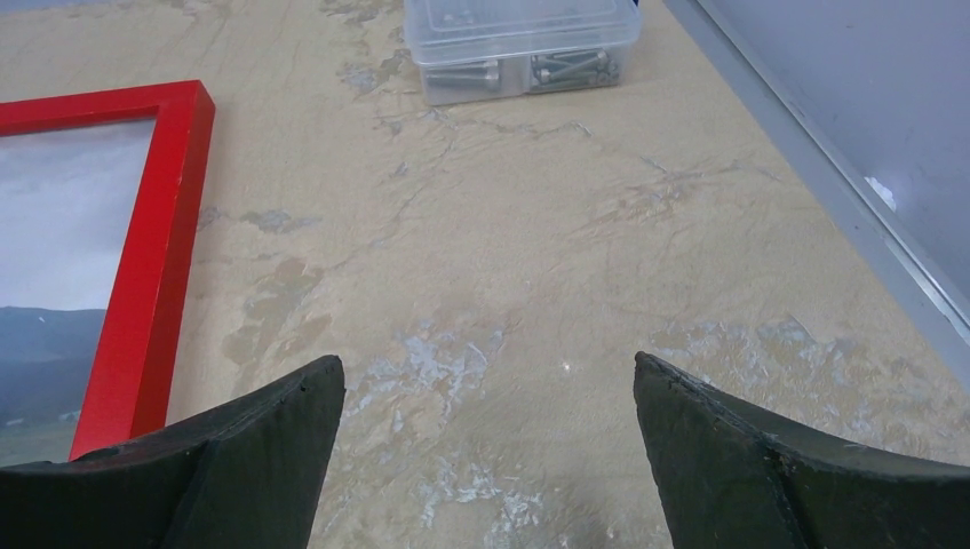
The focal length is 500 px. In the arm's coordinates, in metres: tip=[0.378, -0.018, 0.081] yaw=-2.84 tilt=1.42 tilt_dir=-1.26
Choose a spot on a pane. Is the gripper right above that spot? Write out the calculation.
Pane: at (69, 168)
Where the gripper would land: (495, 435)
Gap right in the image: about -0.236 m
Gap up in the image: about 0.145 m
Image right, in the arm's axes = (cos(yaw), sin(yaw)) = (cos(-2.84), sin(-2.84)) = (-0.955, -0.297)
Image up, in the arm's axes = (-sin(yaw), cos(yaw)) = (0.297, -0.955)
Move = gap right * image right + gap up * image up = -0.236 * (-0.955, -0.297) + 0.145 * (0.297, -0.955) = (0.268, -0.068) m
New position = tip + move = (0.378, -0.018) + (0.268, -0.068) = (0.646, -0.086) m
Length of the move = sqrt(0.268^2 + (-0.068)^2) = 0.276 m
Lined up (within 0.02 m)? 0.276 >= 0.02, so no
